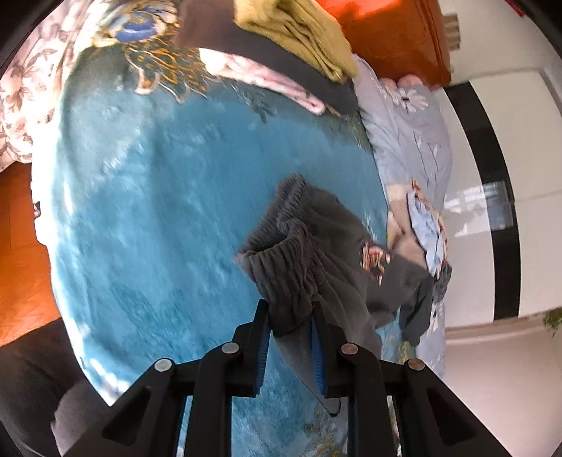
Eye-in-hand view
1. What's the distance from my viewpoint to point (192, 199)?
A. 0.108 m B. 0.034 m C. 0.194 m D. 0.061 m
C
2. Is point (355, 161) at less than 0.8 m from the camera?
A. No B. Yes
B
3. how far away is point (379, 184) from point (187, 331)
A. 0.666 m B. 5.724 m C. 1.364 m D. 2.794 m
A
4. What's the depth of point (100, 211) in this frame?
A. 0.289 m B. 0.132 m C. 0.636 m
B
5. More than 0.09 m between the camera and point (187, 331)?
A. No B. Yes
B
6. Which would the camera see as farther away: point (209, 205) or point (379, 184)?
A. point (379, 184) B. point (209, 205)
A
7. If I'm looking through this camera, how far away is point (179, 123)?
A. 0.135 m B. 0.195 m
B
